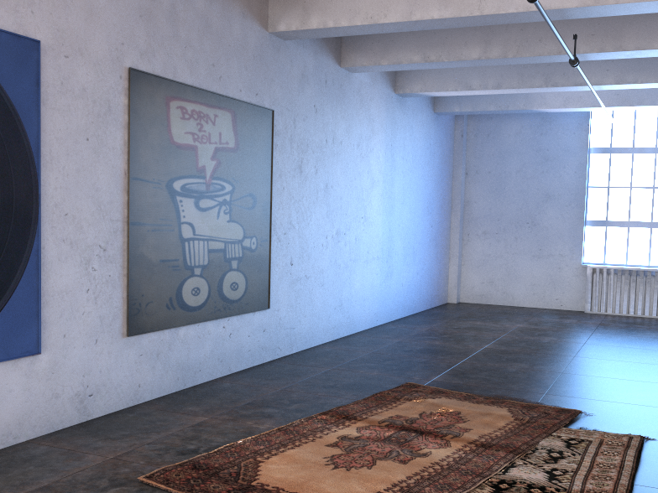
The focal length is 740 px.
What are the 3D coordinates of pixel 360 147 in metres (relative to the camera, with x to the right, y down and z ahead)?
(0.43, -1.33, 10.12)

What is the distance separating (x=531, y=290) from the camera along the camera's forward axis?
13919mm

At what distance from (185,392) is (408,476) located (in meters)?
2.75

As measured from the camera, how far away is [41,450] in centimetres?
488

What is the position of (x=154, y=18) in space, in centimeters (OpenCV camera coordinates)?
(-142, -185, 615)

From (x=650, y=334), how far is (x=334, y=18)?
22.1 feet

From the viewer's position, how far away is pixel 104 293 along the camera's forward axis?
5.73m

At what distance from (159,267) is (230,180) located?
1.33 m

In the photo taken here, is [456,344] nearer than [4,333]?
No

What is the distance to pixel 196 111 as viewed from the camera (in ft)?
22.0

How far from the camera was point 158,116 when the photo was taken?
621cm

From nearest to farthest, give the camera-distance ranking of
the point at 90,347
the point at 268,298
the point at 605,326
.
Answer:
the point at 90,347 → the point at 268,298 → the point at 605,326

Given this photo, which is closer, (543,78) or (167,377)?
(167,377)

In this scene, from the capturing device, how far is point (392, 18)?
7.21 metres

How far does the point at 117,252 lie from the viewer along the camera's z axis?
5842 mm

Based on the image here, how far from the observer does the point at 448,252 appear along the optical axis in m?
14.3

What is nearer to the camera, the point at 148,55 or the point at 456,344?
the point at 148,55

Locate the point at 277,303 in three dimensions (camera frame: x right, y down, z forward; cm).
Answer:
(-57, 64, 820)

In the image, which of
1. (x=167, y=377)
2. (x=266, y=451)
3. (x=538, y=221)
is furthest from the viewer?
(x=538, y=221)

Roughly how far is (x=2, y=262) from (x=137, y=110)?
1736mm

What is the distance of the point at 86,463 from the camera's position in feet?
15.2

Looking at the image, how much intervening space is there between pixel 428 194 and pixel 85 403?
8.44m

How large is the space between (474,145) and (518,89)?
3.85 m
